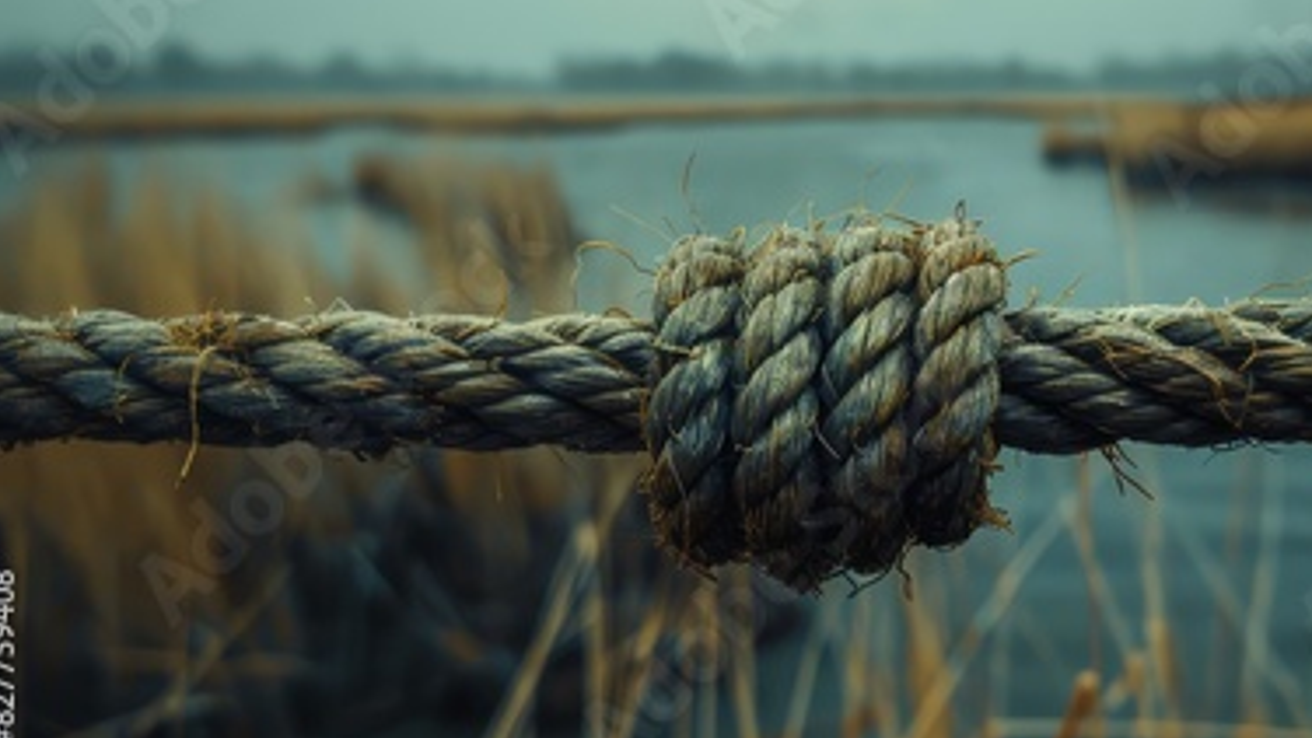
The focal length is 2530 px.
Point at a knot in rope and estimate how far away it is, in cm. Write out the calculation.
Pixel: (823, 396)
Edges: (659, 529), (998, 257)
Size in the image = sqrt((998 - 659)^2 + (529 - 257)^2) = 435 px
Physical size ≈ 9.0 cm
Distance = focal length * physical size / size in the image = 2530 * 9.0 / 435 = 52.3 cm
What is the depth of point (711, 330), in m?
0.527
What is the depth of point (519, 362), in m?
0.543
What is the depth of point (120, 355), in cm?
55.8
